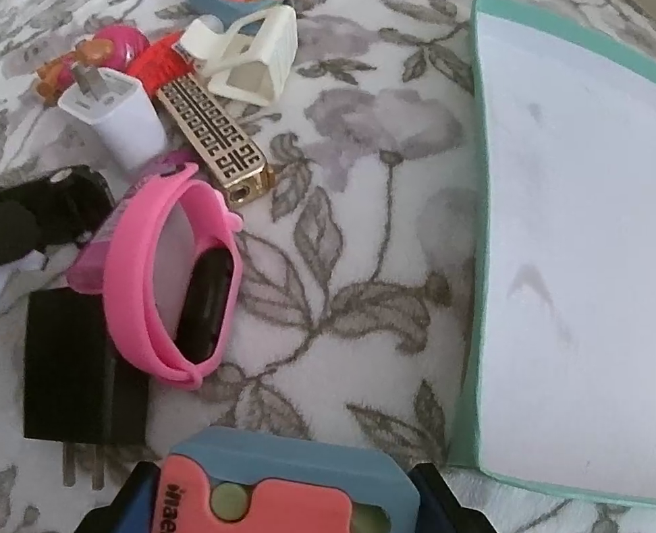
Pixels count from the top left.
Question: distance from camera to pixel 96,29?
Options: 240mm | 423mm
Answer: 240mm

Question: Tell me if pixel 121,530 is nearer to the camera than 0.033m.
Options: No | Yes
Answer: No

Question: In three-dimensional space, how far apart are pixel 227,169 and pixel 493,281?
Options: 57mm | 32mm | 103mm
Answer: 103mm

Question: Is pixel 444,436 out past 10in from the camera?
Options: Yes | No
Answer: No

